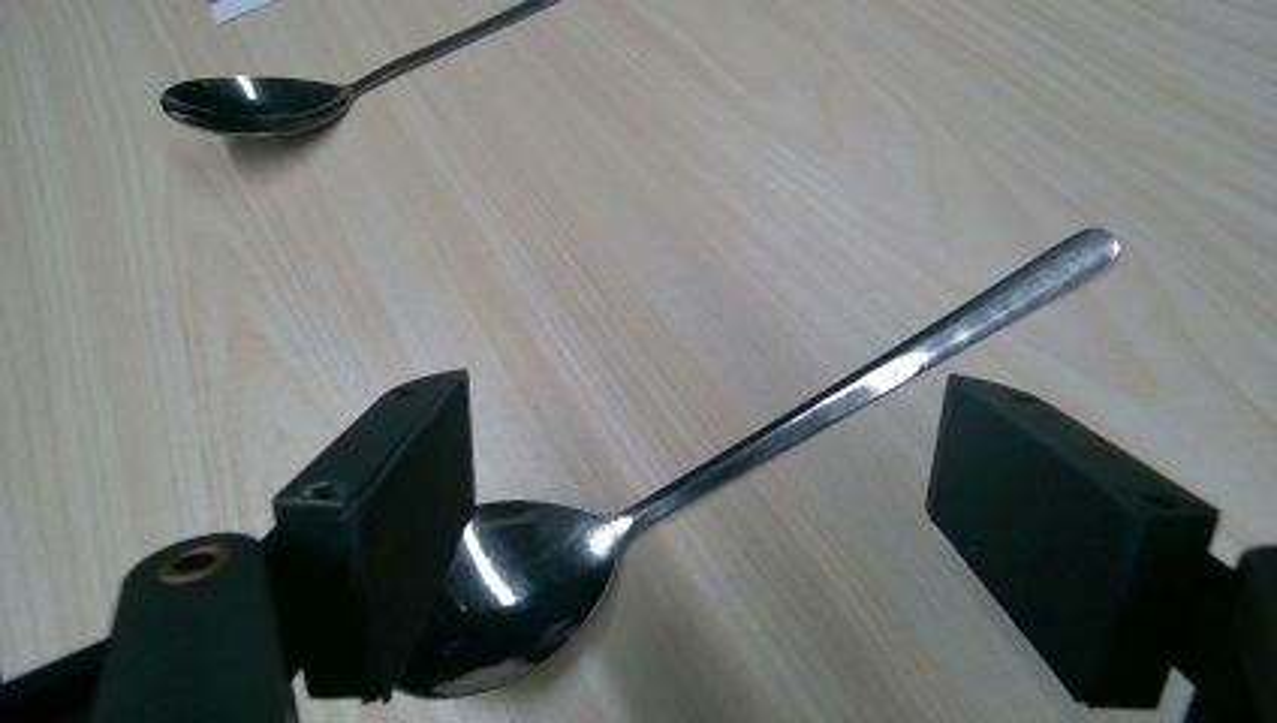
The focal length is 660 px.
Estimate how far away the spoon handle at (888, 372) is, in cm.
15.7
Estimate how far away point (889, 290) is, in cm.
15.9
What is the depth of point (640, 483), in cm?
14.4
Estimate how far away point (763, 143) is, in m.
0.185
